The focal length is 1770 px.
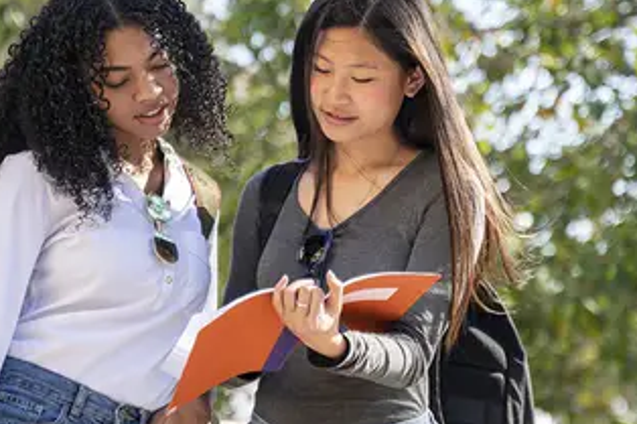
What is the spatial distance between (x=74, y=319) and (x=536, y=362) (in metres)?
7.04

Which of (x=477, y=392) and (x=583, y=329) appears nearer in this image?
(x=477, y=392)

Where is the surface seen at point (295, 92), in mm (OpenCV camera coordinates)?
(-41, -212, 3136)

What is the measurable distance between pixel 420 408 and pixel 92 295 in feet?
1.88

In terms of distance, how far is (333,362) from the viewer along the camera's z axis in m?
2.61

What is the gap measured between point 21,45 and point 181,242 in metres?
0.44

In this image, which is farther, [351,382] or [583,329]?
[583,329]

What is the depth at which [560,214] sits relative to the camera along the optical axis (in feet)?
27.4

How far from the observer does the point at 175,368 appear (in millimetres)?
2939

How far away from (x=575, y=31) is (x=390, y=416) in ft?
21.1

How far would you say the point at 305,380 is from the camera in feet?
9.48

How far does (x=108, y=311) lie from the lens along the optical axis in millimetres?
2864

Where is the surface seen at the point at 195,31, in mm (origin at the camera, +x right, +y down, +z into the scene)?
(-217, -320, 3140)

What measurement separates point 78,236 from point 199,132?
1.36ft

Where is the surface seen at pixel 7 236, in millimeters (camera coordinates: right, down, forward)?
(-487, 38, 2768)

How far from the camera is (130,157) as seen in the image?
3059 millimetres

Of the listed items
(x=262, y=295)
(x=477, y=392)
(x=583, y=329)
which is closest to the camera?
(x=262, y=295)

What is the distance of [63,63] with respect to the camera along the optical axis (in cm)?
297

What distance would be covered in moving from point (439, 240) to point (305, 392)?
331 millimetres

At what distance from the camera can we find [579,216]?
8.79 m

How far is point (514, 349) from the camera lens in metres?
3.11

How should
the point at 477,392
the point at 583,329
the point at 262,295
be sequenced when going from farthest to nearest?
the point at 583,329
the point at 477,392
the point at 262,295
